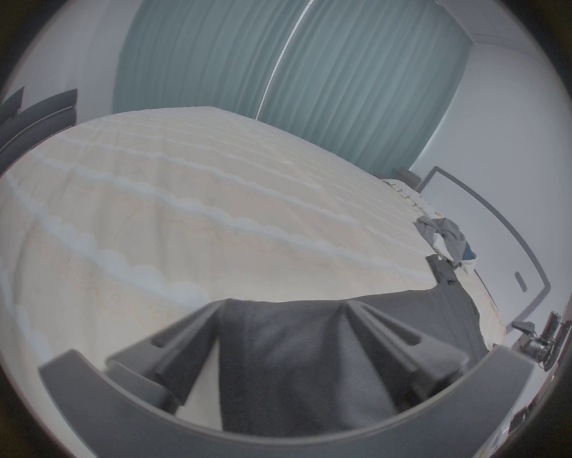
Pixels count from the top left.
[request] Estimate the distance from the camera to point (265, 173). Answer in millimetres. Roughly is fine. Tell me briefly.
[reply] The camera is 244 mm from point (265, 173).
[request] Estimate the distance from the camera to point (332, 240). Answer in millimetres. Roughly is fine. Tell me briefly.
[reply] The camera is 178 mm from point (332, 240).
[request] Estimate the distance from the camera to point (420, 251). Answer in millimetres. Roughly is fine. Tell me briefly.
[reply] The camera is 311 mm from point (420, 251).
[request] Estimate the distance from the camera to point (255, 102). Answer in millimetres. Roughly is fine. Tell me briefly.
[reply] The camera is 1011 mm from point (255, 102).
[request] Estimate the distance from the camera to point (341, 202). Answer in millimetres. Roughly is fine. Tell me briefly.
[reply] The camera is 287 mm from point (341, 202).
[request] Estimate the distance from the camera to point (177, 121). Answer in millimetres. Roughly is fine. Tell me briefly.
[reply] The camera is 324 mm from point (177, 121).
[request] depth from camera for point (278, 100)
Answer in millimetres. Roughly is fine. Tell me briefly.
[reply] 1019 mm.
